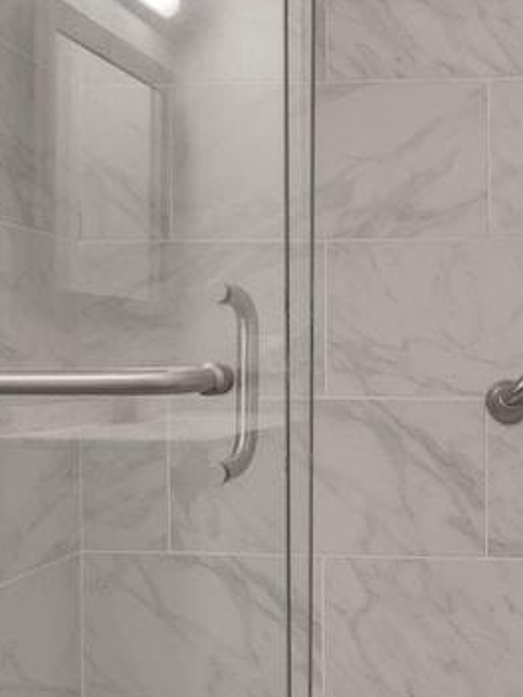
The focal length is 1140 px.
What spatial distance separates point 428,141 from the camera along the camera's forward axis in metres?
2.06

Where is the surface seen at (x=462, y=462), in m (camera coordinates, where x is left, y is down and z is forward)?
(-0.36, 0.21, 2.02)

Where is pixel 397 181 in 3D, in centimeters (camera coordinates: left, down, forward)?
(-25, -30, 207)

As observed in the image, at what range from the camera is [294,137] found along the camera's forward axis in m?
0.95

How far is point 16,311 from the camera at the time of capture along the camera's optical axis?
3.00 feet

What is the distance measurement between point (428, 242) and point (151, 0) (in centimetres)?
121

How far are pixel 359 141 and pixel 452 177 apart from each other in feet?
0.60

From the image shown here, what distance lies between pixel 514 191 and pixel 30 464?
4.35 feet

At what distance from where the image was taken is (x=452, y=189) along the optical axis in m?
2.05

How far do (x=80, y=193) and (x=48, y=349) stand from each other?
4.9 inches

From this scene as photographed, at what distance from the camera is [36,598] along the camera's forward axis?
91cm

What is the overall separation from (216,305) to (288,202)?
0.35 feet

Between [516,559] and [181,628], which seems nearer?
[181,628]

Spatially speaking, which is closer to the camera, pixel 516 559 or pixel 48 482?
pixel 48 482

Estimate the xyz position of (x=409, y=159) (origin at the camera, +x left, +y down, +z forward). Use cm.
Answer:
(-27, -34, 207)

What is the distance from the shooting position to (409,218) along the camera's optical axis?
2063 millimetres

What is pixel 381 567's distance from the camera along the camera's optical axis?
2.05m

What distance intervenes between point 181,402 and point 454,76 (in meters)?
1.32

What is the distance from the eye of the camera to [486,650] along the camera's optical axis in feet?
6.57

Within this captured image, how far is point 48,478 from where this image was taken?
0.91 metres

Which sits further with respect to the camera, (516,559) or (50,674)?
(516,559)
